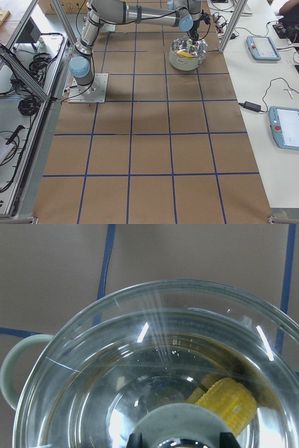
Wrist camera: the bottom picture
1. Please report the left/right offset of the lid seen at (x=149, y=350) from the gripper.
23 mm left.
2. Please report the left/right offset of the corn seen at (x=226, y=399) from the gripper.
50 mm right.
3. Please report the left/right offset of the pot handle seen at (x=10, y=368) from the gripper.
136 mm left.
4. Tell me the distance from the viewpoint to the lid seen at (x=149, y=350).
About 243 mm.
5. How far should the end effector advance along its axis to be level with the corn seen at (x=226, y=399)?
About 84 mm.
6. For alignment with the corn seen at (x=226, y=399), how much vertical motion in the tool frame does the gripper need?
7 mm up.
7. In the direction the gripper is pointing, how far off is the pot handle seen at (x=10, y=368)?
About 52 mm.
